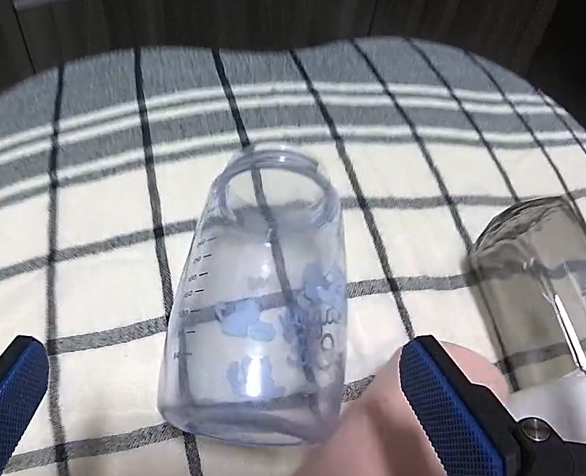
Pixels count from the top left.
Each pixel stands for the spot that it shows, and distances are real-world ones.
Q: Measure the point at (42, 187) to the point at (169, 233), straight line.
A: It comes to 9.1 cm.
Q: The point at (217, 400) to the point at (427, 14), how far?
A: Estimated: 79.2 cm.
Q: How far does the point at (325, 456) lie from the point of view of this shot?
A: It's 13.4 cm away.
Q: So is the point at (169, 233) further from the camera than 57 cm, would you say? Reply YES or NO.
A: NO.
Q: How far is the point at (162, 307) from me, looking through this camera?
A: It's 20.6 cm away.
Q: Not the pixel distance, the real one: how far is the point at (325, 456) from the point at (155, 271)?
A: About 13.0 cm.
